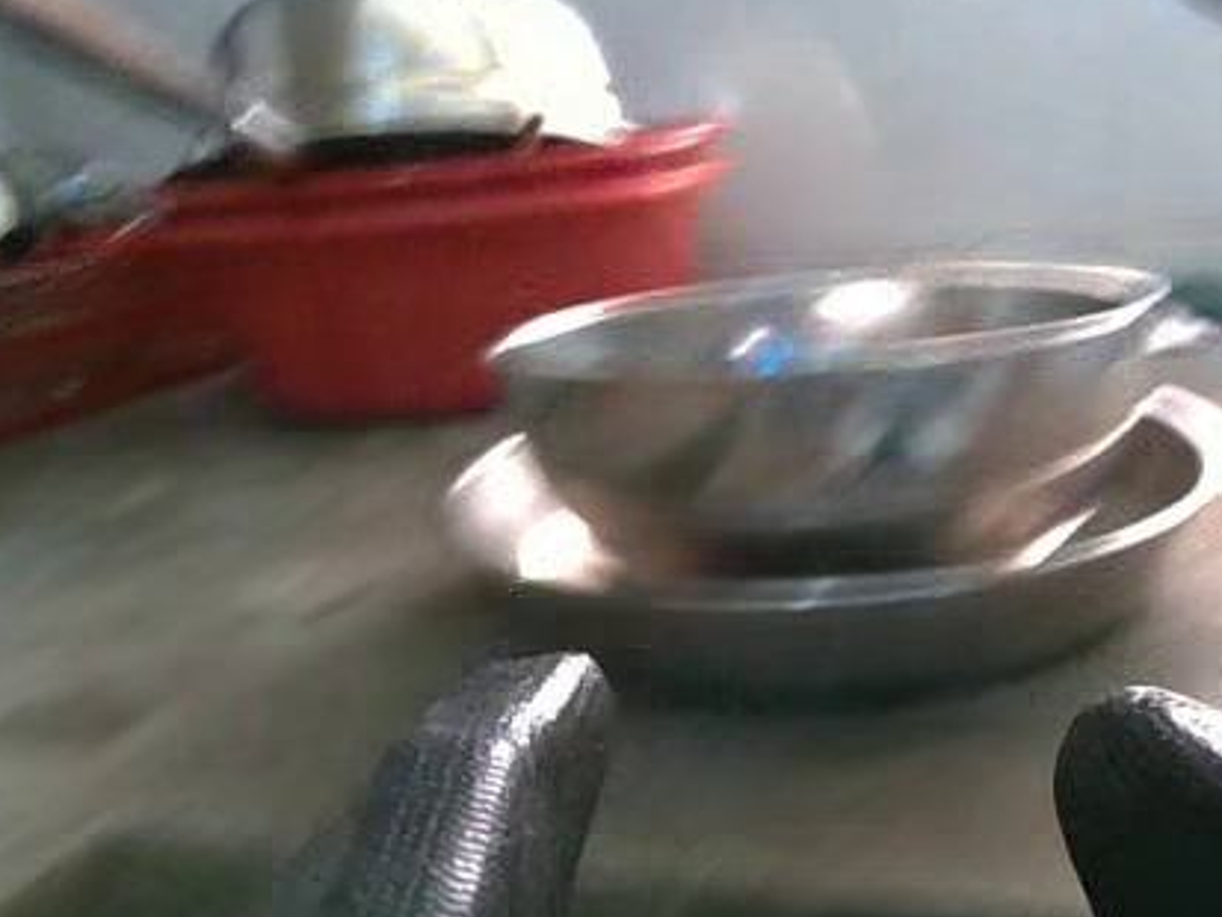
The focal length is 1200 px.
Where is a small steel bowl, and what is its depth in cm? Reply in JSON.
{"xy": [835, 421], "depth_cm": 21.5}
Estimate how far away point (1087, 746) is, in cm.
10.1
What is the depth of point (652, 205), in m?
0.52
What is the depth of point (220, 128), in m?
0.41
